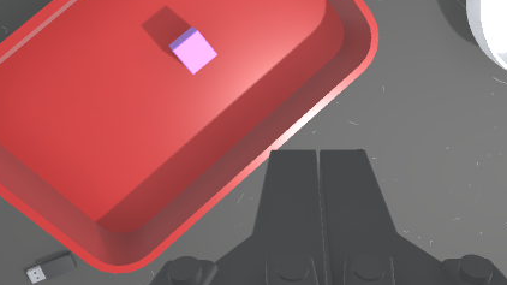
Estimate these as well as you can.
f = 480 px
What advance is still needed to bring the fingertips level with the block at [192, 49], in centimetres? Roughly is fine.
Looks like 28 cm.

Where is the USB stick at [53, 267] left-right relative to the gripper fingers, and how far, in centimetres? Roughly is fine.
About 22 cm to the left.

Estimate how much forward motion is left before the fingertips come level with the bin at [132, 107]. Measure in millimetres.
285 mm ahead.

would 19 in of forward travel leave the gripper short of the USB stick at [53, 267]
No.

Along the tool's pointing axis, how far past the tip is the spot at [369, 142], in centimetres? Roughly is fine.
34 cm in the pointing direction.

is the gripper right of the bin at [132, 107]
Yes.

